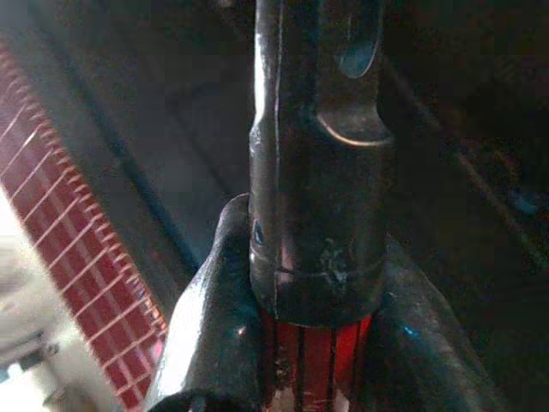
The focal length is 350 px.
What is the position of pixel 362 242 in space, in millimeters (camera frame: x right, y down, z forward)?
(13, 6, 57)

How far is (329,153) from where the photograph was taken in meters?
0.054

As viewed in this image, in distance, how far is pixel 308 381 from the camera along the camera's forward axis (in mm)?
64

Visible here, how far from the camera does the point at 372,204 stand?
56 millimetres

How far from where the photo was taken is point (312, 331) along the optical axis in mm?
60

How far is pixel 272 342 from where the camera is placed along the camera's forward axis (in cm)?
6.2

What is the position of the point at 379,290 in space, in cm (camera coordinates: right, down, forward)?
(1.7, 1.5, 6.1)

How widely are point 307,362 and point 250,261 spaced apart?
0.81 inches

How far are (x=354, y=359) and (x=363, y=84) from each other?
0.047 m

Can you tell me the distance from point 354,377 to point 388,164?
0.038 meters

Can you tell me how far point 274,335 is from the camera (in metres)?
0.062

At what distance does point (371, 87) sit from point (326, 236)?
0.084 feet

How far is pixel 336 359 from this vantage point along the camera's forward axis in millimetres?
62

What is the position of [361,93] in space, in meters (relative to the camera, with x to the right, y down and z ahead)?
(0.013, -0.018, 0.058)

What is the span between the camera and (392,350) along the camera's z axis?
56 millimetres

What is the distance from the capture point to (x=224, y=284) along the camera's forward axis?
0.060 m
